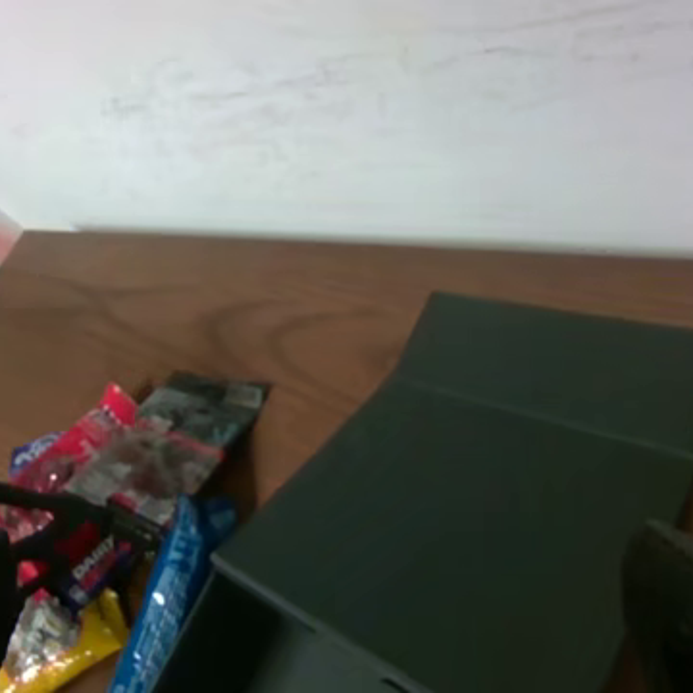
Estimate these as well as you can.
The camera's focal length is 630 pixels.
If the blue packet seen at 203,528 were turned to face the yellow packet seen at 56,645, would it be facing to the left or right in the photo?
Left.
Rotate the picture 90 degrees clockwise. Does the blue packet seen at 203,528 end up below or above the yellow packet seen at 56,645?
Below.
